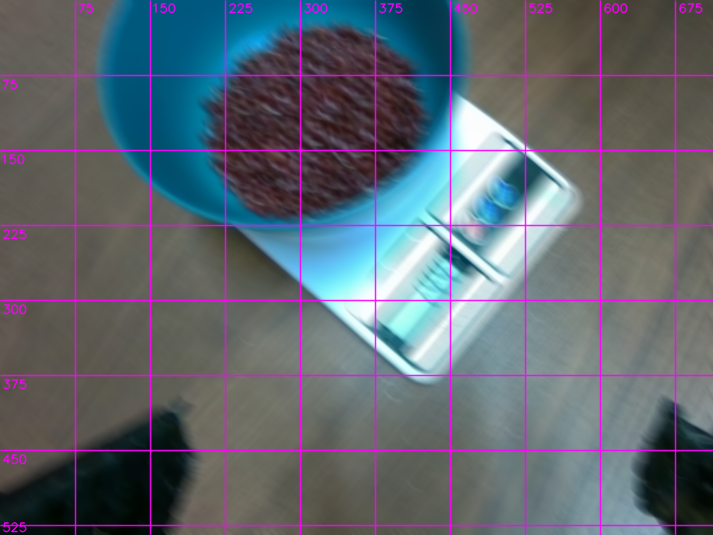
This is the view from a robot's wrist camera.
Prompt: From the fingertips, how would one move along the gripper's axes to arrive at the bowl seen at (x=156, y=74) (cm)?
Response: I'd say 13.9 centimetres to the left, 5.3 centimetres up and 19.5 centimetres forward.

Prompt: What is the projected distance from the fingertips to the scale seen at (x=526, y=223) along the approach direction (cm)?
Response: Looks like 20.2 centimetres.

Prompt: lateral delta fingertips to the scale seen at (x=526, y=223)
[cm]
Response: From here, 6.1 centimetres to the right.

